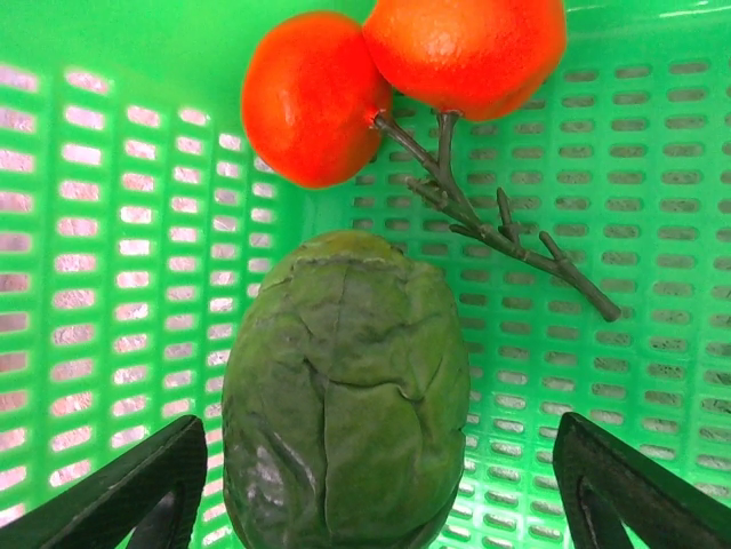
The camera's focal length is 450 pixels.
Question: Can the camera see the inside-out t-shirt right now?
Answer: no

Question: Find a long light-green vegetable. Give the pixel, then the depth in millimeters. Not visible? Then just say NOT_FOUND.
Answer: NOT_FOUND

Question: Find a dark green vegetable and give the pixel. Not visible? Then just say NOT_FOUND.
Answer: 343,400

